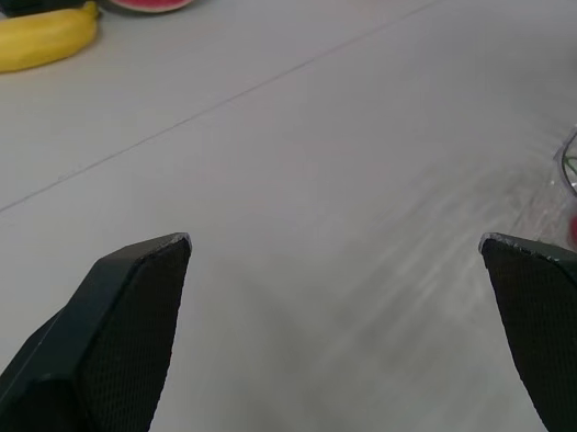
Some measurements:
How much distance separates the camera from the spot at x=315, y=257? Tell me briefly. It's 23.6 cm away.
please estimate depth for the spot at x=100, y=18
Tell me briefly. About 38.9 cm from the camera.
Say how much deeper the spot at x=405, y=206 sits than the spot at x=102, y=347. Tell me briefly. About 20.8 cm.
